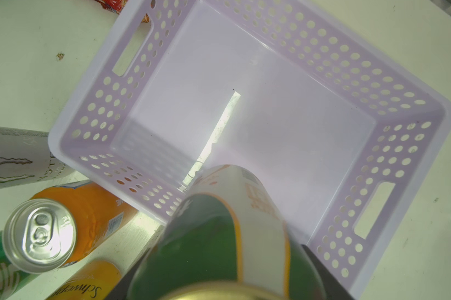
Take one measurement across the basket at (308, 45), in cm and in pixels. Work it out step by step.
True size ~ 35.2 cm
Opposite edges: (108, 34), (406, 211)
Size in pixels = sqrt((406 - 108)**2 + (211 - 34)**2) = 347 px
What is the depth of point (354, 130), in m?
0.27
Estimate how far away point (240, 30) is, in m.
0.26
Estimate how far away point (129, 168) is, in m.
0.23
